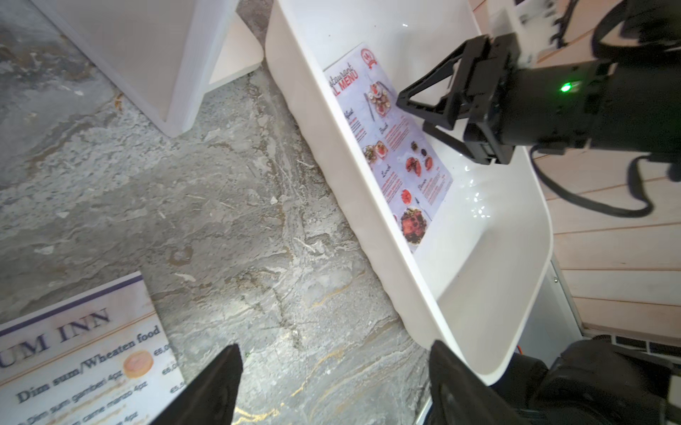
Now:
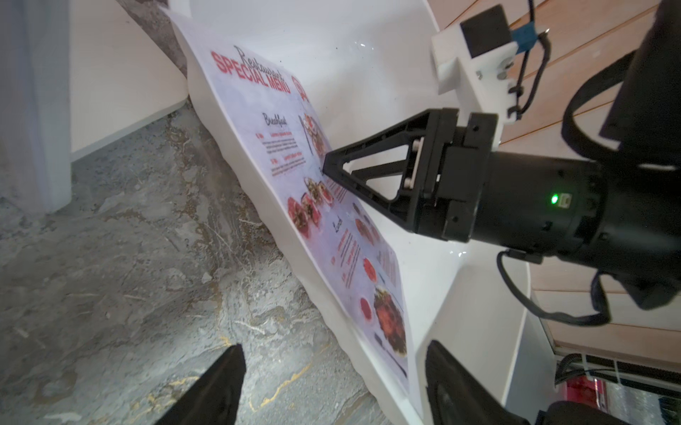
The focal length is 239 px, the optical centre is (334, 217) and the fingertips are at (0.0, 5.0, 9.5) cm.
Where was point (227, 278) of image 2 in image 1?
[288, 203]
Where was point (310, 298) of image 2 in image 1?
[351, 228]
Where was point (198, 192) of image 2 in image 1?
[268, 135]
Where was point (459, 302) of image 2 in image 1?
[480, 262]
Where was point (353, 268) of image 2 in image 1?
[391, 198]
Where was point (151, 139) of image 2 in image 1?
[237, 91]
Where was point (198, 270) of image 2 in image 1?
[268, 193]
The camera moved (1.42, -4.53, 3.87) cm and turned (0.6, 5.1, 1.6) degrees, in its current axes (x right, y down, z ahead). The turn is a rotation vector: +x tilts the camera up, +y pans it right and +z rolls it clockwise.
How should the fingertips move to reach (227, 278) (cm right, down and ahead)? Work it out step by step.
In image 1: (288, 203)
Lens distortion: small, but non-square pixels can throw off triangulation
Depth by eye ≈ 15.9 cm
Right of the camera ≈ -7.1 cm
Down from the camera ≈ 3.8 cm
From the fingertips = (right, down, depth) - fingertips = (-7.1, 3.8, 15.9) - (0.0, 5.0, 9.5) = (-7.1, -1.2, 6.4) cm
Would the fingertips close on that exact spot? no
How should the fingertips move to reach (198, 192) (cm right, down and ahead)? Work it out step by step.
In image 1: (268, 135)
Lens distortion: small, but non-square pixels can throw off triangulation
Depth by eye ≈ 15.6 cm
Right of the camera = (x - centre x) · depth / focal length = (198 - 334) · 15.6 / 239 = -8.9 cm
Down from the camera = (y - centre y) · depth / focal length = (192 - 217) · 15.6 / 239 = -1.6 cm
From the fingertips = (right, down, depth) - fingertips = (-8.9, -1.6, 15.6) - (0.0, 5.0, 9.5) = (-8.9, -6.6, 6.1) cm
Would the fingertips close on that exact spot? no
